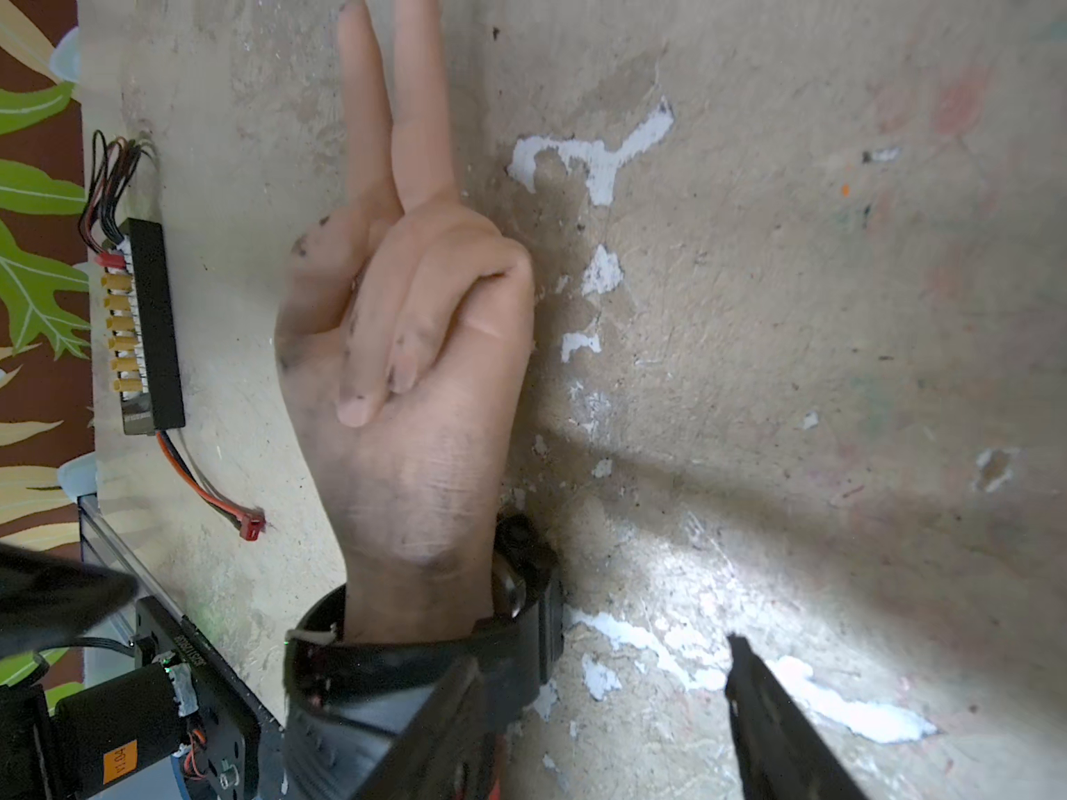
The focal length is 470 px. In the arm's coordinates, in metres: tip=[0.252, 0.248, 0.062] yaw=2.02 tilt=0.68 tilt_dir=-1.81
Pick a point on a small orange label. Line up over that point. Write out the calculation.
Small orange label: pixel (121, 760)
Going straight down, the gripper lands at: (700, 588)
Gap right in the image: about -0.368 m
Gap up in the image: about -0.170 m
Image right, in the arm's axes = (cos(yaw), sin(yaw)) = (cos(2.02), sin(2.02)) = (-0.434, 0.901)
Image up, in the arm's axes = (-sin(yaw), cos(yaw)) = (-0.901, -0.434)
Move = gap right * image right + gap up * image up = -0.368 * (-0.434, 0.901) + (-0.170) * (-0.901, -0.434) = (0.313, -0.258) m
Target = tip + move = (0.252, 0.248) + (0.313, -0.258) = (0.565, -0.010) m
Distance to move = sqrt(0.313^2 + (-0.258)^2) = 0.406 m
Lined up to begin with (within 0.02 m)? 0.406 >= 0.02, so no
